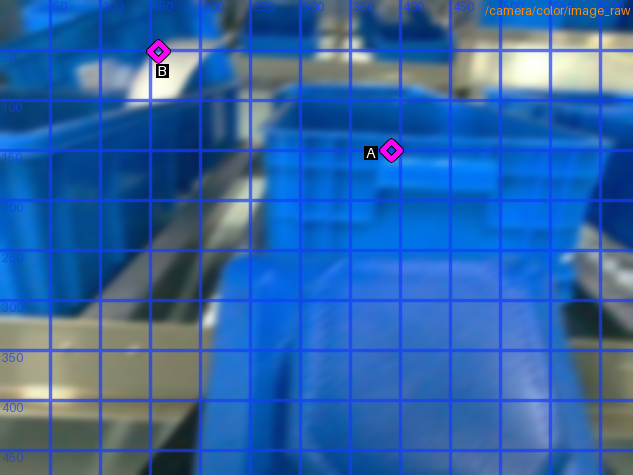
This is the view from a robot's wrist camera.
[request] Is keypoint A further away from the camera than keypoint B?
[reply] No
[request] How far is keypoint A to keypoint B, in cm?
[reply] Around 52.6 centimeters, point to point.
